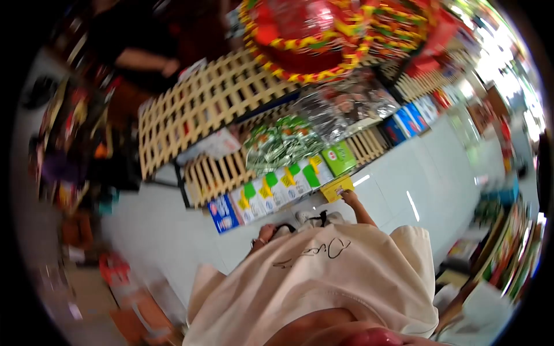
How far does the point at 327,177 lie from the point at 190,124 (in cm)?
70.9

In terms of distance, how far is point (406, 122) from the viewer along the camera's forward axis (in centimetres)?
85.4

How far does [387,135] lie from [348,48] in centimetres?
90.8

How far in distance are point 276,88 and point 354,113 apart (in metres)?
0.421

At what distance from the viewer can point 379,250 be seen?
23.0cm

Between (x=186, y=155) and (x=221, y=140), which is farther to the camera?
(x=186, y=155)

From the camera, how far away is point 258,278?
0.253 m

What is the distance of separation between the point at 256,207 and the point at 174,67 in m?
0.947

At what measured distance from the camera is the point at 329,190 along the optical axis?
1.244 metres

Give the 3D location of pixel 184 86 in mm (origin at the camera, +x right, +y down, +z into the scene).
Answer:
(-364, -330, 536)

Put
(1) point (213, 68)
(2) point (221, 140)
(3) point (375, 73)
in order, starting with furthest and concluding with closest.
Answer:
(3) point (375, 73)
(2) point (221, 140)
(1) point (213, 68)

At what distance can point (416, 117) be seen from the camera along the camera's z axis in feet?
2.783

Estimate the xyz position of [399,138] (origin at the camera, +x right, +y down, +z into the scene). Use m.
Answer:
(0.755, -0.223, 0.931)

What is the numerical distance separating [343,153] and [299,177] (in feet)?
0.881

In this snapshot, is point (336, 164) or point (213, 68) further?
point (336, 164)

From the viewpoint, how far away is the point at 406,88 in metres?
0.781

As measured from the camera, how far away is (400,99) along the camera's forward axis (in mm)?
737

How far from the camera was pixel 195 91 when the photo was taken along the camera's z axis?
521mm

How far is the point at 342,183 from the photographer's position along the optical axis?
1.214 m

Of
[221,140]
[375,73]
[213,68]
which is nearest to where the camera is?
[213,68]

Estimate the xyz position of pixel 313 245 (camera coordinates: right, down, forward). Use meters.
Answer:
(0.058, 0.128, 0.294)

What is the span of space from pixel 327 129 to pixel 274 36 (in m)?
0.489
